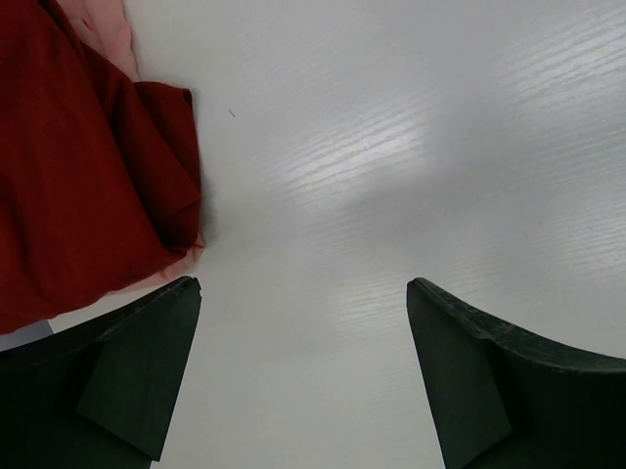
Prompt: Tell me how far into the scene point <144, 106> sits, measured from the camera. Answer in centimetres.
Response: It's roughly 27 centimeters from the lens.

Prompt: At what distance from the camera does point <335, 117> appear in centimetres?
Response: The depth is 25 centimeters.

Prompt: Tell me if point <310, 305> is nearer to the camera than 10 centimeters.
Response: no

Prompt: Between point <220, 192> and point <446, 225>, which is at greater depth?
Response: Point <220, 192> is the more distant one.

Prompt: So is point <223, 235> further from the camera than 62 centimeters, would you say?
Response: no

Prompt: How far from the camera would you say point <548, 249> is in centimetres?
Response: Around 24 centimeters.

